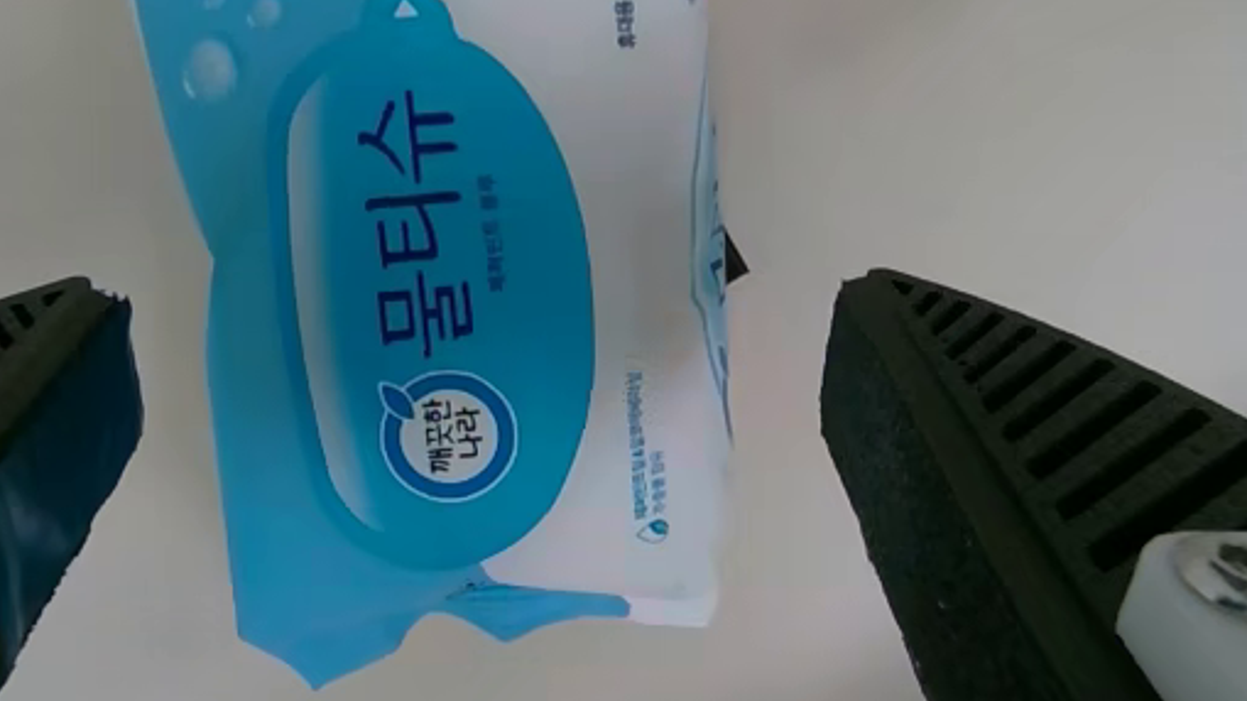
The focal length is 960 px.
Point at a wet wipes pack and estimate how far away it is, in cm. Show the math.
Pixel: (425, 37)
Opposite edges: (209, 242), (713, 164)
Span in the image = sqrt((713 - 209)^2 + (242 - 164)^2) = 510 px
Real span ≈ 7.0 cm
Distance = focal length * real span / span in the image = 960 * 7.0 / 510 = 13.2 cm
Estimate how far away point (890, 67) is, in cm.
17.7
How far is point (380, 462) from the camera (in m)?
0.13
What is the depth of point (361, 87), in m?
0.12
